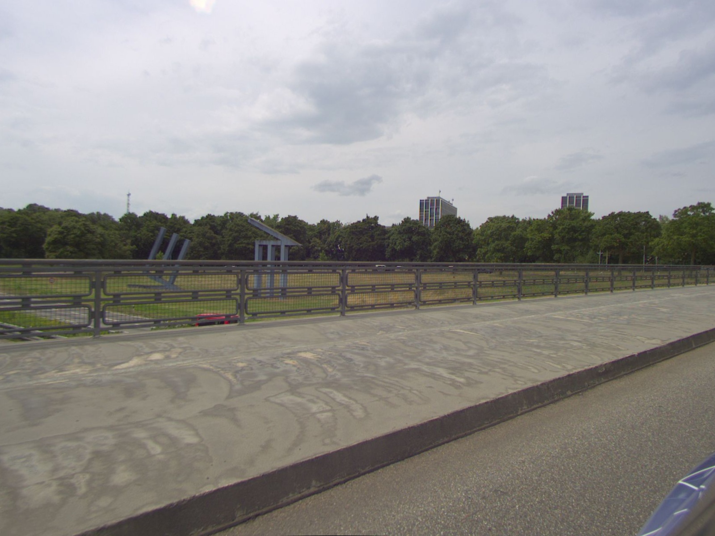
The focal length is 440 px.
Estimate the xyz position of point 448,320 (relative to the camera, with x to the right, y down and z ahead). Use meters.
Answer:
(1.80, 0.97, 8.64)

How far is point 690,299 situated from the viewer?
14.7m

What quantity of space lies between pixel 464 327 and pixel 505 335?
819 millimetres

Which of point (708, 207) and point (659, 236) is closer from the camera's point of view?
point (708, 207)

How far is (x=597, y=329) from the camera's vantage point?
27.2ft

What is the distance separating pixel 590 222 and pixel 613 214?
404 centimetres

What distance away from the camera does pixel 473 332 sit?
7.48m

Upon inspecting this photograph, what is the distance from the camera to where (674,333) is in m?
8.14

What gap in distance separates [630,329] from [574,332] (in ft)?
3.98

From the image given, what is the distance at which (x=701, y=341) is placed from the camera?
848 centimetres

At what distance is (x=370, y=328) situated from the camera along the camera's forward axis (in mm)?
7490

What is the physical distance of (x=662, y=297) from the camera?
49.9 ft

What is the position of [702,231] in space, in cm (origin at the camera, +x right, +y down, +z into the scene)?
(4932, -501, 6522)

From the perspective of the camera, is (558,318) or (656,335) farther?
(558,318)

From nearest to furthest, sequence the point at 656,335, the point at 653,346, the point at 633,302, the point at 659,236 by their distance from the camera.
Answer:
the point at 653,346, the point at 656,335, the point at 633,302, the point at 659,236

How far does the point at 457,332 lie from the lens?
7.53 meters

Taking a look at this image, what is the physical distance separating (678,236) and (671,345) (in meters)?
71.8

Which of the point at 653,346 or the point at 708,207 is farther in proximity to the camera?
the point at 708,207

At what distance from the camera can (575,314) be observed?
1026 centimetres

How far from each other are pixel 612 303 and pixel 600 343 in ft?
22.1

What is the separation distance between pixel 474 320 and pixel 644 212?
265ft

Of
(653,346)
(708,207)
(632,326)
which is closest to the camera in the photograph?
(653,346)

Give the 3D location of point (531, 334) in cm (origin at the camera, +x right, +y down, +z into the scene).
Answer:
(294, 107, 757)
